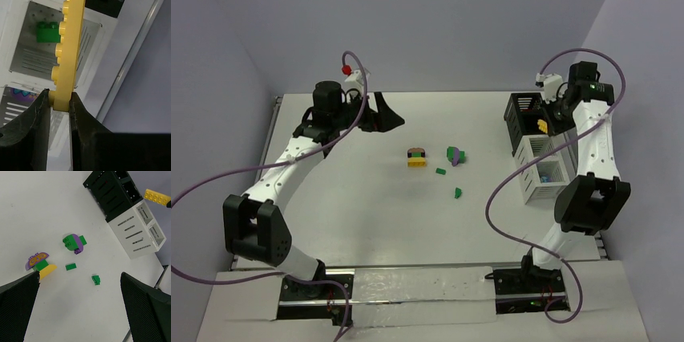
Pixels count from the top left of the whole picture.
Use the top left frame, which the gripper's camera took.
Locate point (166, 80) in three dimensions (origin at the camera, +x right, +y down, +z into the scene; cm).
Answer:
(12.3, -0.8, 33.8)

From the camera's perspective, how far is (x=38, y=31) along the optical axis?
0.904ft

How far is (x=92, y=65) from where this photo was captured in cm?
23.4

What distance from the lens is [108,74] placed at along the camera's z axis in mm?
397

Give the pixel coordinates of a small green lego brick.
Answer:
(47,32)

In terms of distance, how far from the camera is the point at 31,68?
241 millimetres

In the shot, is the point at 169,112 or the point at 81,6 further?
the point at 169,112

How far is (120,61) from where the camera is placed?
39.1cm

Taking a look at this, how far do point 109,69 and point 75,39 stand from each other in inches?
10.36

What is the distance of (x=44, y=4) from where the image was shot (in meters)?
0.193

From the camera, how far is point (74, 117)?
0.096 m

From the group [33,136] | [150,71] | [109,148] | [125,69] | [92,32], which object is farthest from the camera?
[125,69]

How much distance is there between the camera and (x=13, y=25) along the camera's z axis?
195mm

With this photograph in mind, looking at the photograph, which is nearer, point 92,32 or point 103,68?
point 92,32

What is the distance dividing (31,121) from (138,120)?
1.024 feet

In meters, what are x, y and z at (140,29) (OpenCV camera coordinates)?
(0.097, -0.099, 0.376)

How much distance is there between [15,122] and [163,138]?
0.221 feet

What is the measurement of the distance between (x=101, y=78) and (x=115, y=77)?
0.026 meters
